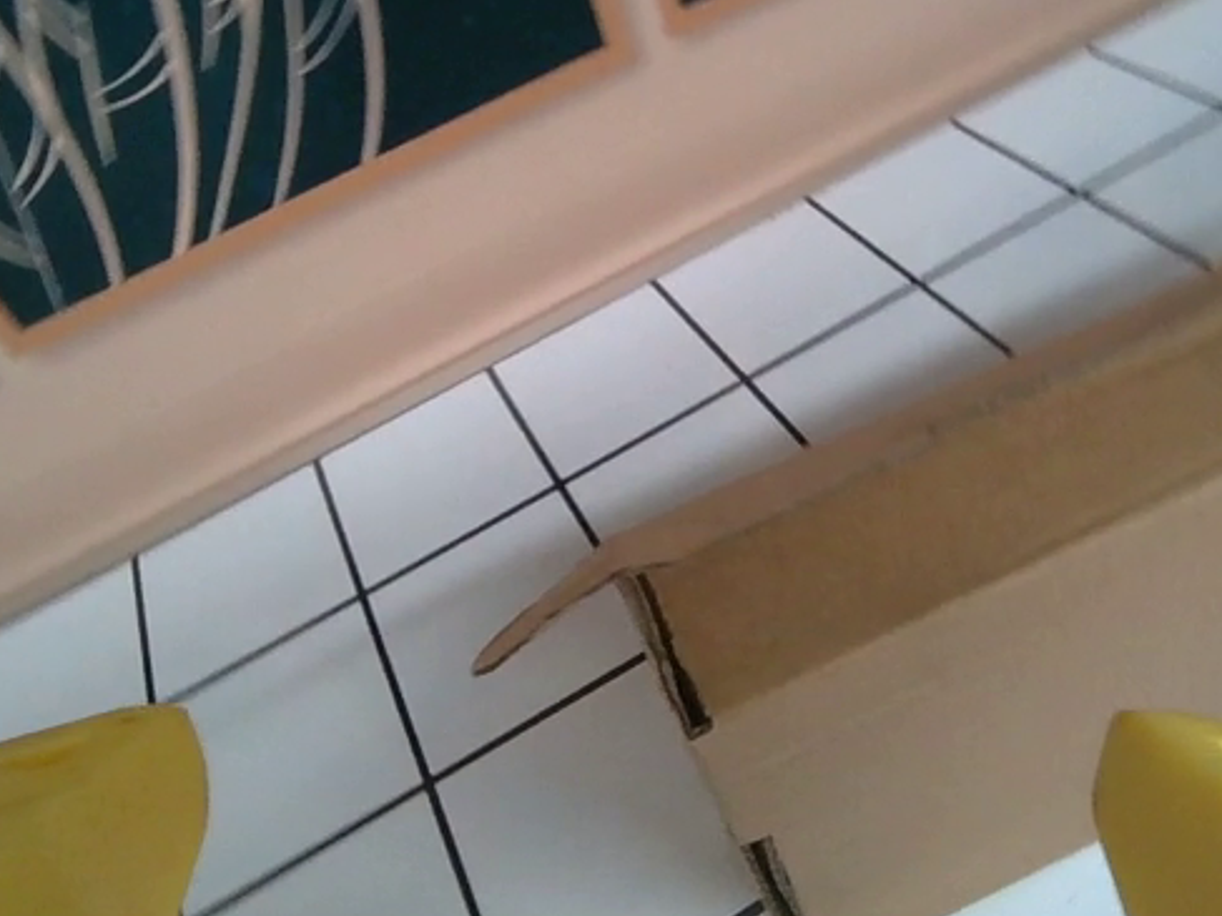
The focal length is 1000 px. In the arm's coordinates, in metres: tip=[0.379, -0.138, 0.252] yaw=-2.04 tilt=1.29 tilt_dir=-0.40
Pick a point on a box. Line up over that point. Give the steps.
Box: pixel (1178, 510)
Where the gripper would land: below the picture
Error right in the picture ≈ 0.087 m
Error up in the picture ≈ 0.081 m
Picture right, in the arm's axes = (cos(yaw), sin(yaw)) = (cos(-2.04), sin(-2.04)) = (-0.452, -0.892)
Picture up, in the arm's axes = (-sin(yaw), cos(yaw)) = (0.892, -0.452)
Move = error right × picture right + error up × picture up = 0.087 × (-0.452, -0.892) + 0.081 × (0.892, -0.452) = (0.033, -0.114) m
Goal = tip + move = (0.379, -0.138) + (0.033, -0.114) = (0.412, -0.252) m
Length of the move = √(0.033² + (-0.114)²) = 0.119 m
Lined up already (within 0.02 m)? 0.119 ≥ 0.02, so no
